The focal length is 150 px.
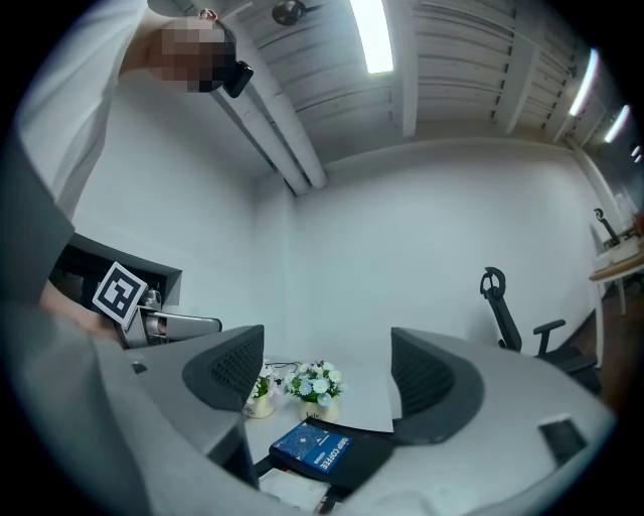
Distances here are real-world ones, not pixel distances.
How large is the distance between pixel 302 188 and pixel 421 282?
1.48 metres

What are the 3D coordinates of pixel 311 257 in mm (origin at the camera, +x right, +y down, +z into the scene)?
(-122, 16, 1408)

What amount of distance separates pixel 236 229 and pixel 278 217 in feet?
1.32

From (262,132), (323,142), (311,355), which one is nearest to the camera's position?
(262,132)

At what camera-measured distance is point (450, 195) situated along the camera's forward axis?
1.09 m

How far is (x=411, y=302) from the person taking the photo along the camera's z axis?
1011 mm

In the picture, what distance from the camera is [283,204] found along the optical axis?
1.42 m

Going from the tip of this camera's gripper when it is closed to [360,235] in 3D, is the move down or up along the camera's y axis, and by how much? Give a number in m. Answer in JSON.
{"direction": "up", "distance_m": 0.232}

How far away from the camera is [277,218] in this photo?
1392 mm

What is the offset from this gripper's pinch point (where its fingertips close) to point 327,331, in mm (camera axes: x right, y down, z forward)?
(32, 567, 1065)

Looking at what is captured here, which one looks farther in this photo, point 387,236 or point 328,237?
point 328,237

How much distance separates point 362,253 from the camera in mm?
1246

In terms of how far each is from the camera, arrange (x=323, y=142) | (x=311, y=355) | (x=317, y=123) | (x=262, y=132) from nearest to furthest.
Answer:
1. (x=262, y=132)
2. (x=311, y=355)
3. (x=317, y=123)
4. (x=323, y=142)

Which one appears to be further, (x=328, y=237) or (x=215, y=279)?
(x=328, y=237)

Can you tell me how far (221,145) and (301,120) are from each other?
2.865 ft

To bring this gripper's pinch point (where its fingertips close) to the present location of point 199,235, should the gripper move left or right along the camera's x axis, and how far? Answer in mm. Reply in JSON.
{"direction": "left", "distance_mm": 879}

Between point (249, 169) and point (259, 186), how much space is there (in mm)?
231

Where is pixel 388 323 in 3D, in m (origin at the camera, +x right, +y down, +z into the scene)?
(0.481, 0.502, 1.029)

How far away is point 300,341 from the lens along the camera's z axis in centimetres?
113.0

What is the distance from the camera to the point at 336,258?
4.323 feet

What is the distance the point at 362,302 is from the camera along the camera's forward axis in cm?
113.9

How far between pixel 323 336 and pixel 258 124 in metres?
1.75

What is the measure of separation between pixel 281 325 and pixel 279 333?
0.214ft

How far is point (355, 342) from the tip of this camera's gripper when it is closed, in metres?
1.17

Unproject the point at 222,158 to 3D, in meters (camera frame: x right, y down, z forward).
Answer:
(-1.001, -0.956, 1.178)

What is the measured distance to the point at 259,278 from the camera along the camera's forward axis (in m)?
1.26
